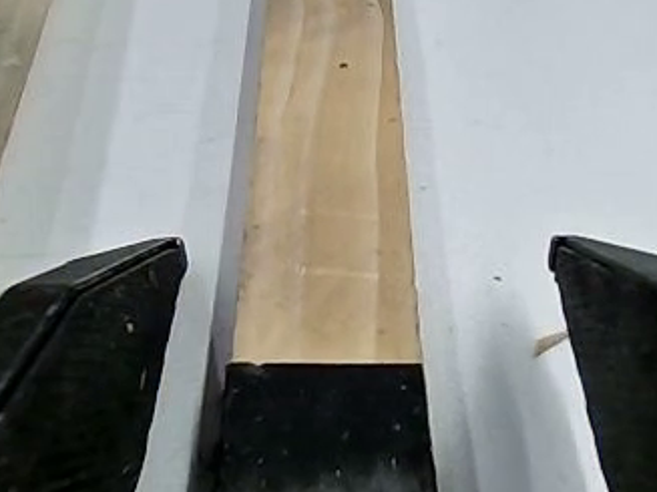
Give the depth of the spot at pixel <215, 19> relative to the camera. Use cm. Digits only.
14.1
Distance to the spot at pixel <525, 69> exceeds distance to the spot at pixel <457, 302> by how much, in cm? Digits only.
2.6
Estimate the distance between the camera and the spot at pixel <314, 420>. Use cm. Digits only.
8.7
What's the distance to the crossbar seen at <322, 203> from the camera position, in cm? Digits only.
10.6
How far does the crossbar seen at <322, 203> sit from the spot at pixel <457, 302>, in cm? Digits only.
3.2
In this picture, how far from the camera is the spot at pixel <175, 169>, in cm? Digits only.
12.2
